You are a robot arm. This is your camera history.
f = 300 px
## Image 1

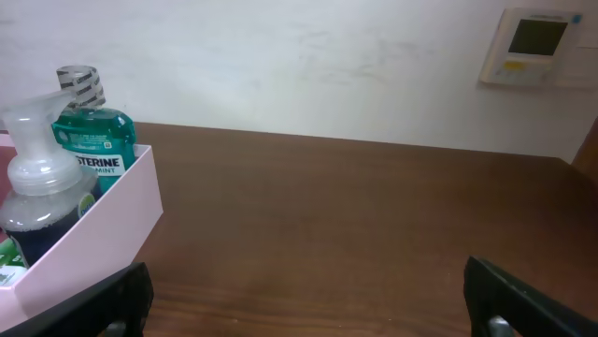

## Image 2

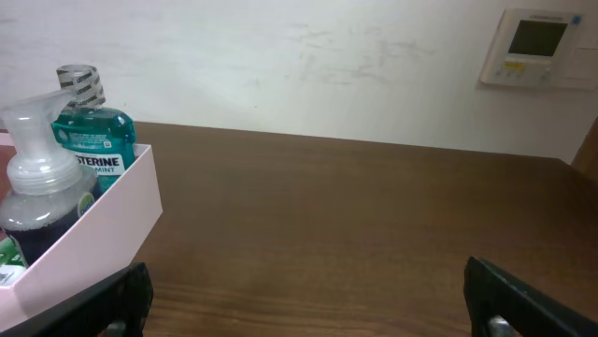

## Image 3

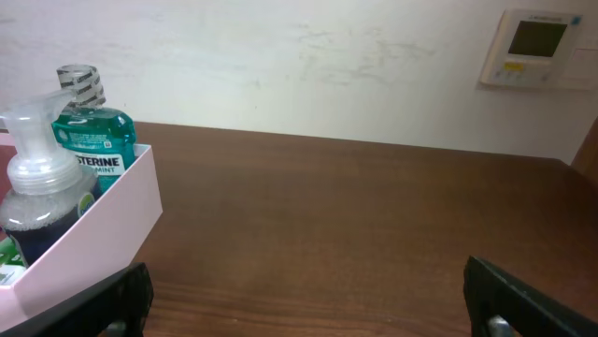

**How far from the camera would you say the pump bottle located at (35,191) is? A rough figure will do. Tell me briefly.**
That's 215 mm.

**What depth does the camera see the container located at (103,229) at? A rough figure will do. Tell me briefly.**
I'd estimate 250 mm.

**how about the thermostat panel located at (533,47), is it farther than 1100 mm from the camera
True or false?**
false

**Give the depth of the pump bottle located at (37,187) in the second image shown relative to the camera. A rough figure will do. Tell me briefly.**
That's 214 mm.

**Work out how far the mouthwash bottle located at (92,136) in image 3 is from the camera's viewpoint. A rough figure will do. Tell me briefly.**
That's 290 mm.

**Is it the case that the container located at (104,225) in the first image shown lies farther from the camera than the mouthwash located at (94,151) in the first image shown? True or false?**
false

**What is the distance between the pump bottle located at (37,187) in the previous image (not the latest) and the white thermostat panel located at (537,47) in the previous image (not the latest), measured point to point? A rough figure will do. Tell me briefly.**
713 mm or so.

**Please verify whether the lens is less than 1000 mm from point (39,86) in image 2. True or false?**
true

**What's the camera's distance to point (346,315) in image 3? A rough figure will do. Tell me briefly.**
Somewhere near 276 mm.

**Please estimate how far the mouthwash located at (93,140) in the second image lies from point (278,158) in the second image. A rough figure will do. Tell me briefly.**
It's about 291 mm.

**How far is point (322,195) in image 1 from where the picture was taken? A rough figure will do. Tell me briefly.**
It's roughly 442 mm from the lens.

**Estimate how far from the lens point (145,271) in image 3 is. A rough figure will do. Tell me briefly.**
Around 92 mm.

